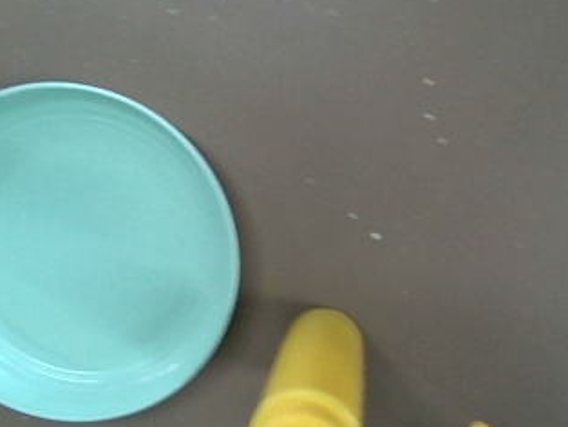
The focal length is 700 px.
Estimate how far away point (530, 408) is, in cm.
43.7
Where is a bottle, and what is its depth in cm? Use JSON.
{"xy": [308, 404], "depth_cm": 29.3}
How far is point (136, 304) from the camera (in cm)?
42.3
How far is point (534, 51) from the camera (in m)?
0.401
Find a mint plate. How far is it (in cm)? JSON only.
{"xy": [66, 248], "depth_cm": 41.9}
